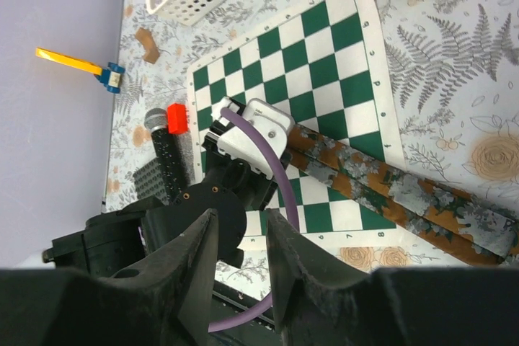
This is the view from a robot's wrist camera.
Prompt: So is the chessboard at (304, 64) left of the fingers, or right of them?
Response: Right.

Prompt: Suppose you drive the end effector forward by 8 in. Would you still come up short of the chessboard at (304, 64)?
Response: Yes.

